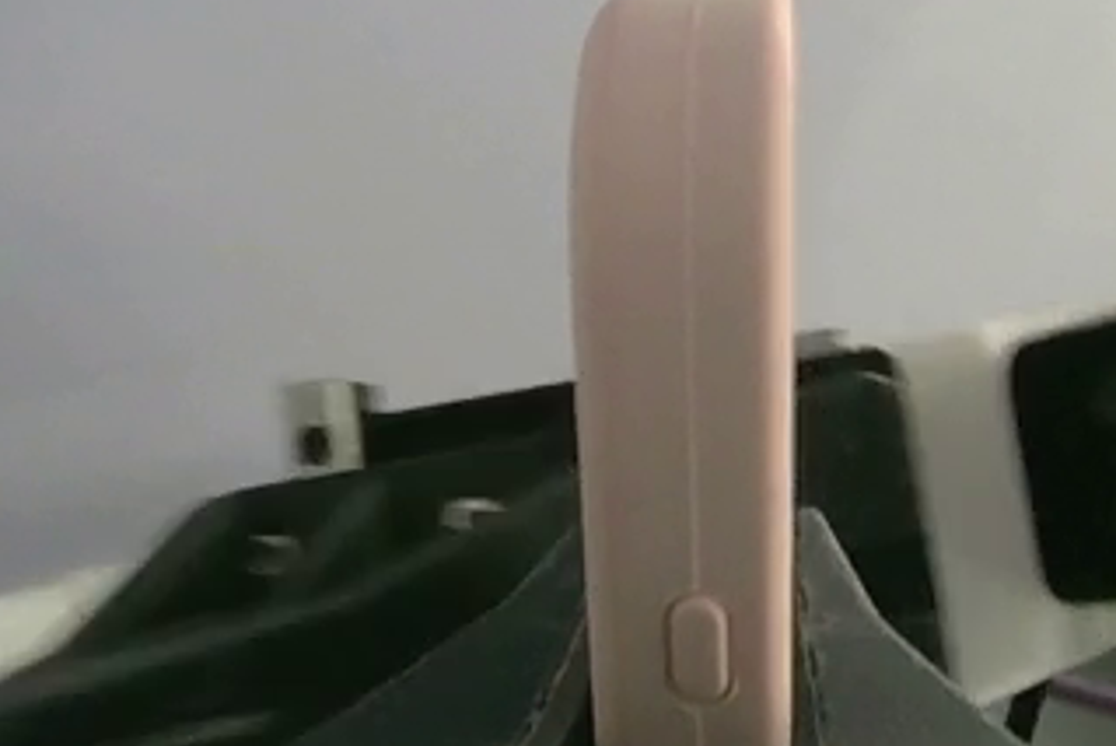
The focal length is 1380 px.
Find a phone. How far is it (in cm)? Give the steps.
Pixel: (683, 127)
Edges: (585, 572), (792, 572)
Size in pixels = 792 − 585 = 207 px
Physical size ≈ 1.2 cm
Distance from the camera = focal length × physical size / size in pixels = 1380 × 1.2 / 207 = 8.0 cm
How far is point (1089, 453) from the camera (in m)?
0.208
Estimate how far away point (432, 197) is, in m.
0.780
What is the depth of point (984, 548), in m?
0.216
